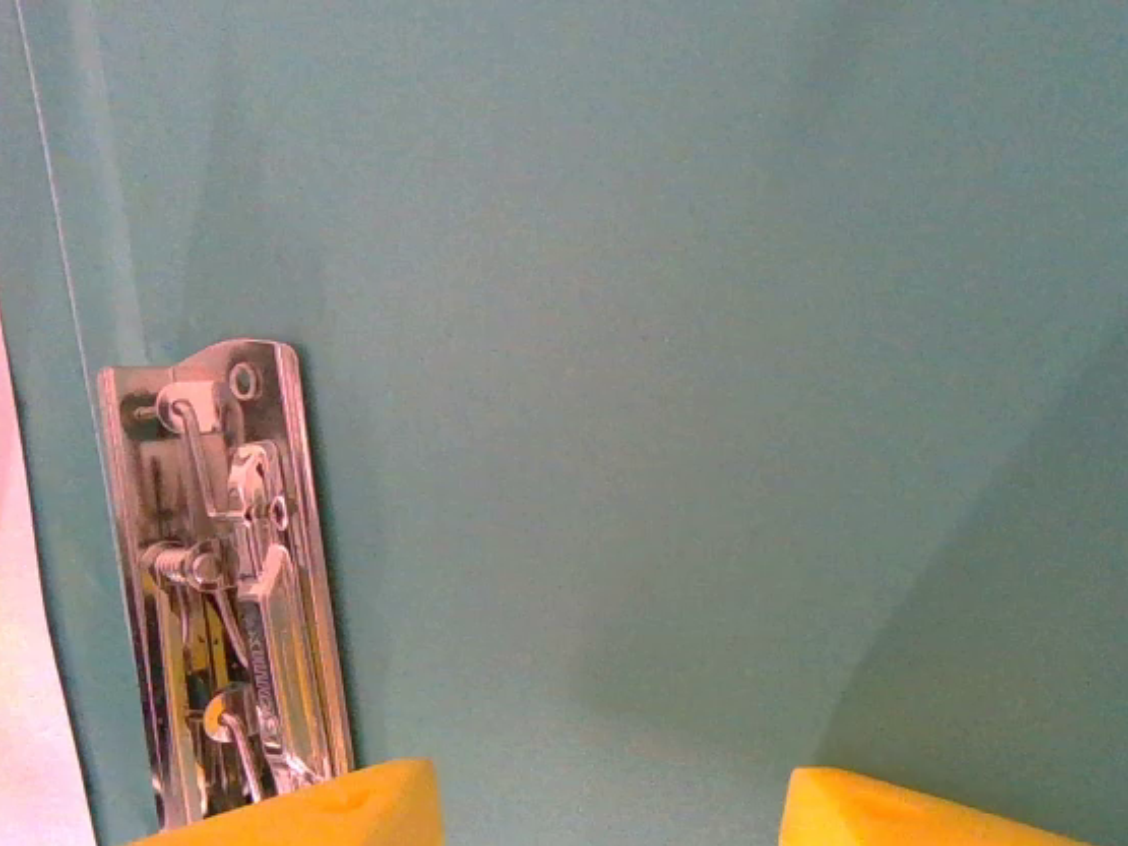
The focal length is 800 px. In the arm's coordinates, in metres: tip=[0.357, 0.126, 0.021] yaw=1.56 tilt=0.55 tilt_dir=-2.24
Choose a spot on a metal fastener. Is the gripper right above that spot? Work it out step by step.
Metal fastener: at (216, 580)
Where the gripper would land: (645, 775)
Gap right in the image ≈ -0.068 m
Gap up in the image ≈ 0.020 m
Image right, in the arm's axes = (cos(yaw), sin(yaw)) = (cos(1.56), sin(1.56)) = (0.011, 1.000)
Image up, in the arm's axes = (-sin(yaw), cos(yaw)) = (-1.000, 0.011)
Move = gap right · image right + gap up · image up = -0.068 · (0.011, 1.000) + 0.020 · (-1.000, 0.011) = (-0.021, -0.068) m
New position = tip + move = (0.357, 0.126) + (-0.021, -0.068) = (0.336, 0.058) m
Distance to move = √((-0.021)² + (-0.068)²) = 0.071 m
Lined up (within 0.02 m)? 0.071 ≥ 0.02, so no
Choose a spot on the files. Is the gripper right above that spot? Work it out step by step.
Files: at (633, 407)
Where the gripper would land: (645, 775)
Gap right in the image ≈ -0.001 m
Gap up in the image ≈ 0.046 m
Image right, in the arm's axes = (cos(yaw), sin(yaw)) = (cos(1.56), sin(1.56)) = (0.011, 1.000)
Image up, in the arm's axes = (-sin(yaw), cos(yaw)) = (-1.000, 0.011)
Move = gap right · image right + gap up · image up = -0.001 · (0.011, 1.000) + 0.046 · (-1.000, 0.011) = (-0.046, 0.000) m
New position = tip + move = (0.357, 0.126) + (-0.046, 0.000) = (0.311, 0.126) m
Distance to move = √((-0.046)² + 0.000²) = 0.046 m
Lined up (within 0.02 m)? 0.046 ≥ 0.02, so no
